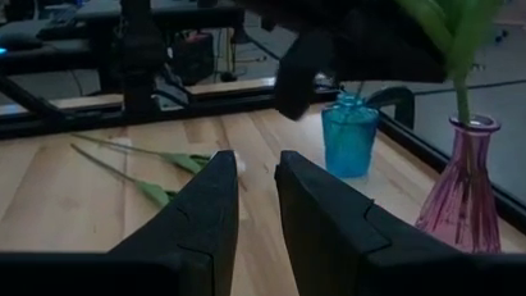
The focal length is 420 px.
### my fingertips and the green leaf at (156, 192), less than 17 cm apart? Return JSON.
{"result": false}

